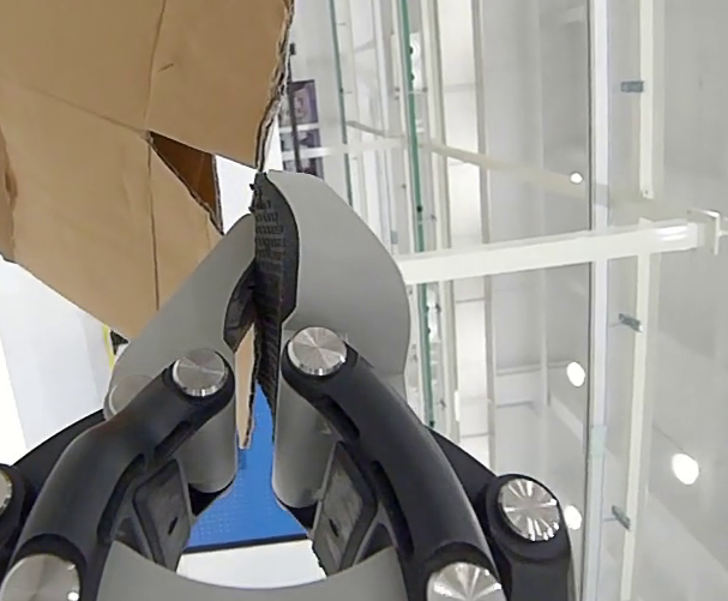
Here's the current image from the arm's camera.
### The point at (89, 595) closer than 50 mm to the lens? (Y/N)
N.

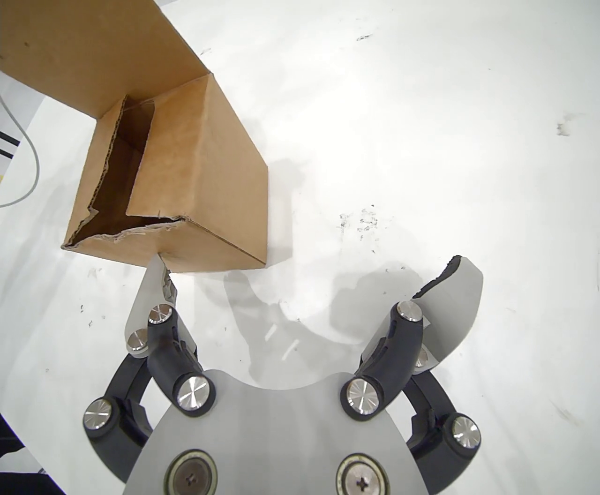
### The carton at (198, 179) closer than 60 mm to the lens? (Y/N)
N.

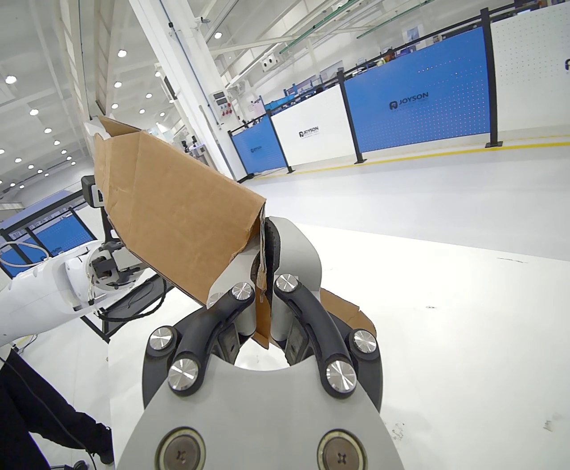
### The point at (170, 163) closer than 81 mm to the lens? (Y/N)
N.

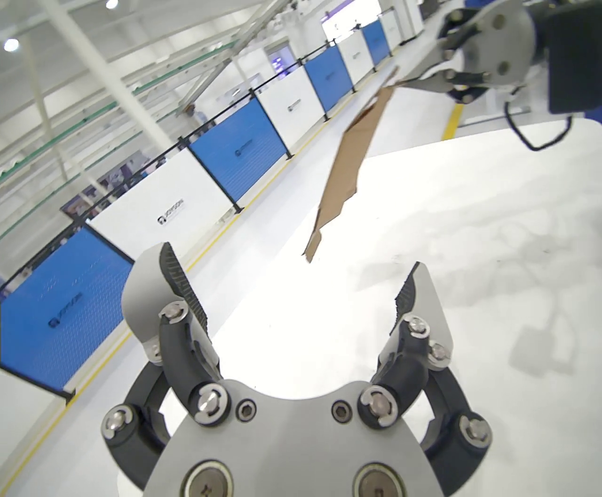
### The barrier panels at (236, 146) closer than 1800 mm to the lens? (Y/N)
N.

